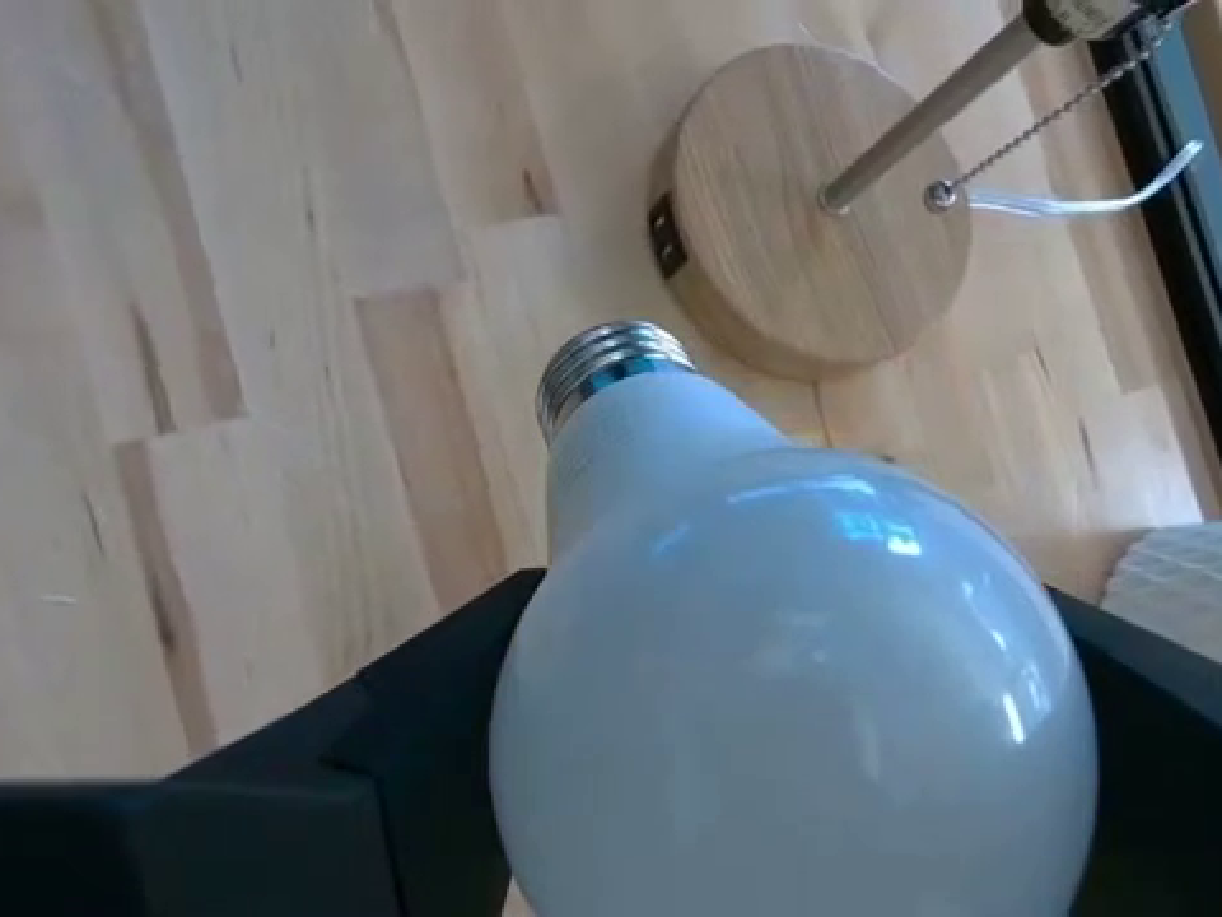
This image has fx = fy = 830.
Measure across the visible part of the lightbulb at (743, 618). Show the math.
Real size ~ 4.9 cm
Opposite edges: (523, 618), (1057, 618)
Size in pixels = 1057 - 523 = 534 px
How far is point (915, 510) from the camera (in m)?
0.073
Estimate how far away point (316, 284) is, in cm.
30.4
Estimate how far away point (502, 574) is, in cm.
31.2
